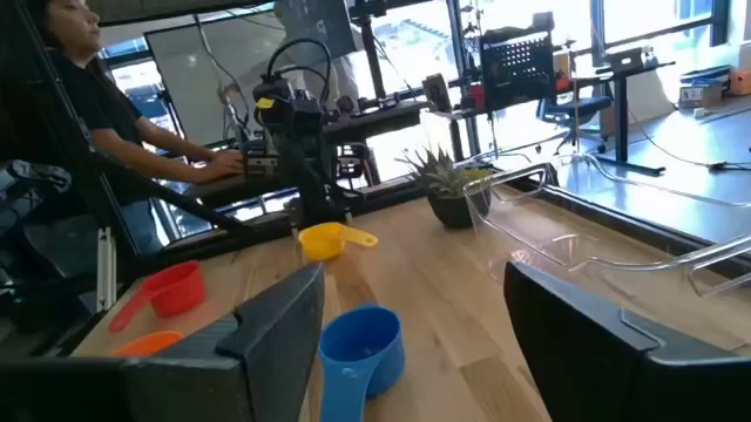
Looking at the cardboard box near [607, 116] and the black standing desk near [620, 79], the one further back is the cardboard box.
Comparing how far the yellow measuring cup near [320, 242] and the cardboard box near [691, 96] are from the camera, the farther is the cardboard box.
